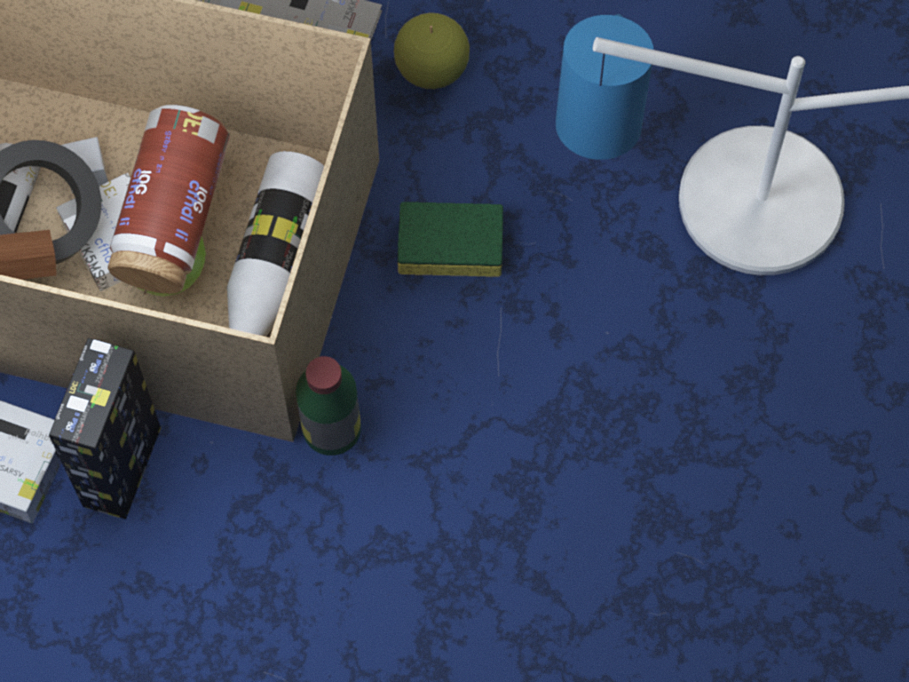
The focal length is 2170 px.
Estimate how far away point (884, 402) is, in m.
1.983
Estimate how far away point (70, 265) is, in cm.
203.9
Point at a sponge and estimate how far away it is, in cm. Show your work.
Location: (450, 239)
Edges: (399, 237), (502, 240)
Size in the image = √((502 − 399)² + (240 − 237)²) = 103 px
Actual size ≈ 9.6 cm
Distance from the camera = focal length × actual size / size in the image = 2170 × 9.6 / 103 = 202.3 cm
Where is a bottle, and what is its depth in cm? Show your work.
Location: (328, 407)
Edges: (298, 410), (357, 401)
Size in the image = √((357 − 298)² + (410 − 401)²) = 60 px
Actual size ≈ 5.2 cm
Distance from the camera = focal length × actual size / size in the image = 2170 × 5.2 / 60 = 188.1 cm
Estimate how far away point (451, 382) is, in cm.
199.3
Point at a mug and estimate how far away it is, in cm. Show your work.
Location: (610, 104)
Edges: (596, 158), (612, 15)
Size in the image = √((612 − 596)² + (158 − 15)²) = 144 px
Actual size ≈ 13.2 cm
Distance from the camera = focal length × actual size / size in the image = 2170 × 13.2 / 144 = 198.9 cm
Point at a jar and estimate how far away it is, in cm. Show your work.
Location: (168, 199)
Edges: (142, 288), (193, 109)
Size in the image = √((193 − 142)² + (288 − 109)²) = 186 px
Actual size ≈ 16.2 cm
Distance from the camera = focal length × actual size / size in the image = 2170 × 16.2 / 186 = 189.0 cm
